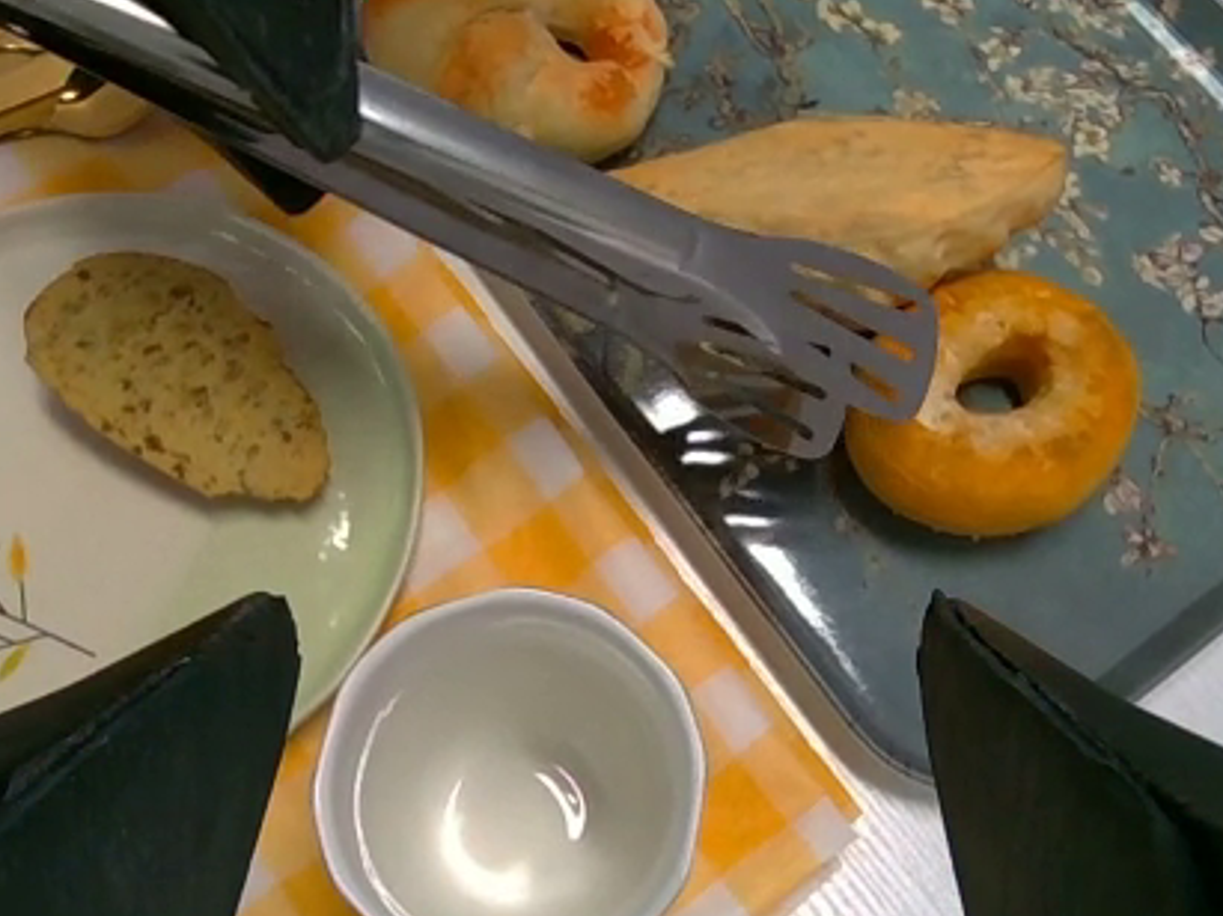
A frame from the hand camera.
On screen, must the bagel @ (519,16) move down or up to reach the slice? Down.
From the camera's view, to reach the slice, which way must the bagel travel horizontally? Left.
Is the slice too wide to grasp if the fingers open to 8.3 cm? No.
